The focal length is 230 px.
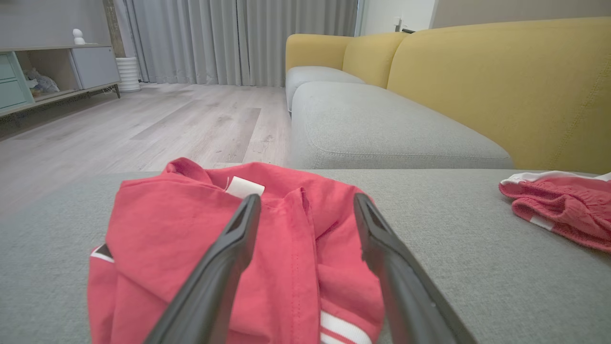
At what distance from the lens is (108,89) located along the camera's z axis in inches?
97.81

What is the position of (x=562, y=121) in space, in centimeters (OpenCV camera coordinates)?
(62.7, -15.2, 54.1)

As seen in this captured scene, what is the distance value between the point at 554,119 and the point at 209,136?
60.91 inches

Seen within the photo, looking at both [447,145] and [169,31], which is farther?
[169,31]

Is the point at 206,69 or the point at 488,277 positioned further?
the point at 206,69

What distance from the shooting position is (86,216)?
0.814ft

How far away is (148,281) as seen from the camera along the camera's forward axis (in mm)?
125

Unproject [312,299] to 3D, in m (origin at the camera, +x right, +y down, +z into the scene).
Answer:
(0.004, 0.073, 0.146)

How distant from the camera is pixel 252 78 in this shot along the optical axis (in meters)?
3.29

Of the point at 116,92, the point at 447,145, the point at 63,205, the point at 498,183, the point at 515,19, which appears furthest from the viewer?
the point at 116,92

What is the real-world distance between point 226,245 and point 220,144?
142.8 centimetres

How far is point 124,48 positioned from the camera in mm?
2534

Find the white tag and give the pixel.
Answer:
[245,188]

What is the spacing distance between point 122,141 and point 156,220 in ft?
5.17

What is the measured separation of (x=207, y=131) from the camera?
1556 mm

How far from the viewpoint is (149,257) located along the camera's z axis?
0.432 feet

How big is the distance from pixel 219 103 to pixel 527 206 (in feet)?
8.01

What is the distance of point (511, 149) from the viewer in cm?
65.7
